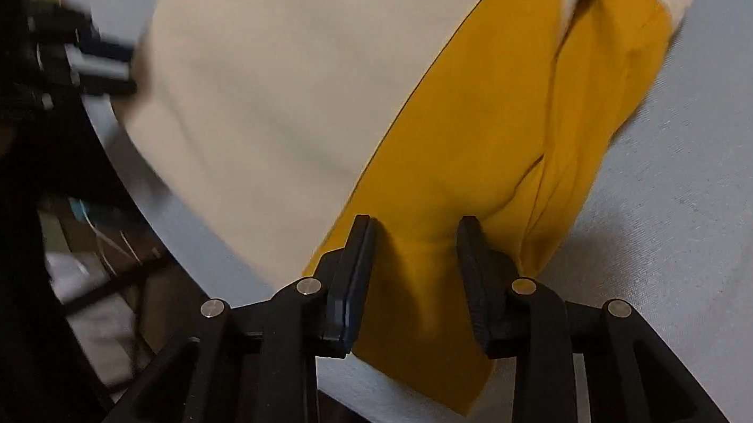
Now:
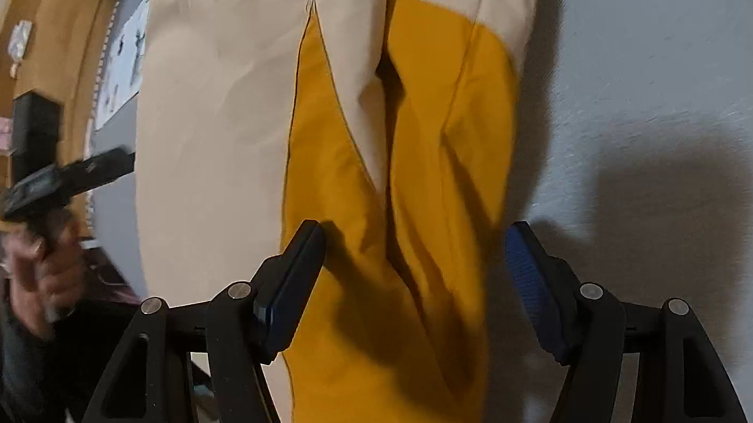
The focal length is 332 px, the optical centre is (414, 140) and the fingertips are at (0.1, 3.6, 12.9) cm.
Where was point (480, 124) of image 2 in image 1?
[643, 63]
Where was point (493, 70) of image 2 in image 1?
[659, 38]
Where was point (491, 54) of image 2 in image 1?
[661, 28]
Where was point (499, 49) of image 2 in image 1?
[665, 28]
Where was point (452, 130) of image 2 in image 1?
[635, 51]
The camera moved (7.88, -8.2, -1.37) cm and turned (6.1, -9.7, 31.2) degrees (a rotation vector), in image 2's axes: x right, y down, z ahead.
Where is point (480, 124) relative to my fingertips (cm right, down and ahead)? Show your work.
Match in image 1: (643, 63)
Lens distortion: too large to triangulate
Estimated depth ≈ 13.8 cm
Right of the camera = (x - centre x) · depth / focal length = (480 - 414) · 13.8 / 332 = 2.7 cm
Down from the camera = (y - centre y) · depth / focal length = (124 - 140) · 13.8 / 332 = -0.7 cm
Offset = (right, down, depth) - fingertips = (2.7, -0.7, 13.8) - (0.1, 3.6, 12.9) = (2.6, -4.3, 0.9) cm
If I closed now, would that point be between the fingertips? no
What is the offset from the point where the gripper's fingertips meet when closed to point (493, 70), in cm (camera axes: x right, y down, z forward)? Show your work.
Match in image 1: (659, 38)
Lens distortion: too large to triangulate
Estimated depth ≈ 13.9 cm
Right of the camera ≈ 3.4 cm
Down from the camera ≈ -3.1 cm
Offset = (right, down, depth) - fingertips = (3.4, -3.1, 13.9) - (0.1, 3.6, 12.9) = (3.3, -6.7, 1.0) cm
If I closed now, would that point be between the fingertips? no
